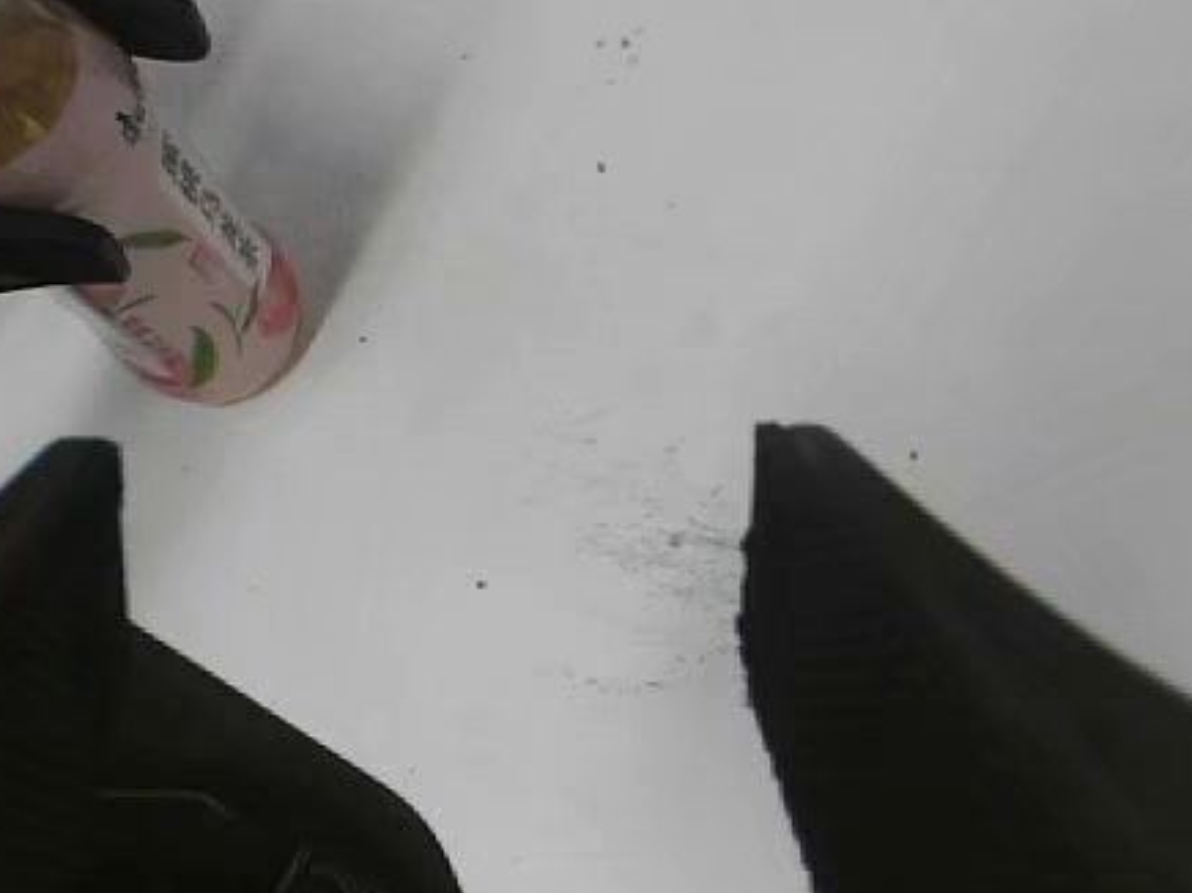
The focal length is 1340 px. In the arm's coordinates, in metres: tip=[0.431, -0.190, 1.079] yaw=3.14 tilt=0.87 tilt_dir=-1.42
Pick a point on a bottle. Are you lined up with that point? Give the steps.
Bottle: pixel (176, 256)
Where the gripper would land if it went straight down: (603, 774)
Error right in the image ~ -0.104 m
Error up in the image ~ 0.130 m
Image right, in the arm's axes = (cos(yaw), sin(yaw)) = (cos(3.14), sin(3.14)) = (-1.000, 0.002)
Image up, in the arm's axes = (-sin(yaw), cos(yaw)) = (-0.002, -1.000)
Move = error right * image right + error up * image up = -0.104 * (-1.000, 0.002) + 0.130 * (-0.002, -1.000) = (0.104, -0.130) m
Goal = tip + move = (0.431, -0.190) + (0.104, -0.130) = (0.535, -0.320) m
Length of the move = sqrt(0.104**2 + (-0.130)**2) = 0.166 m
Lined up (within 0.02 m)? 0.166 >= 0.02, so no
